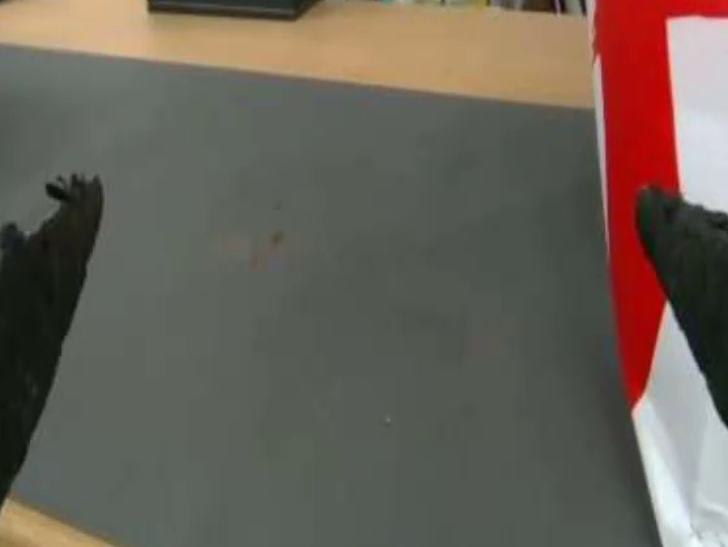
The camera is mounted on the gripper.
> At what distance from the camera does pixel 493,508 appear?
About 9.9 inches.
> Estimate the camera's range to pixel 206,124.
About 20.0 inches.
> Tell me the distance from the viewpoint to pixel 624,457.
About 10.6 inches.
